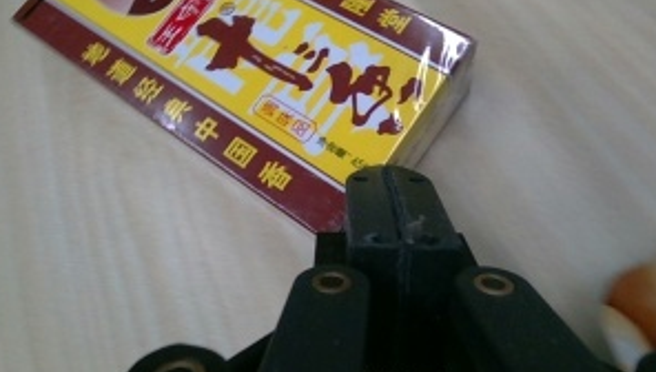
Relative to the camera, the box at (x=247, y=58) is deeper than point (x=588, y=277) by 36 millimetres.
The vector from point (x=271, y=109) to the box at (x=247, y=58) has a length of 20 millimetres.
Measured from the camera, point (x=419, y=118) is 130 millimetres away.
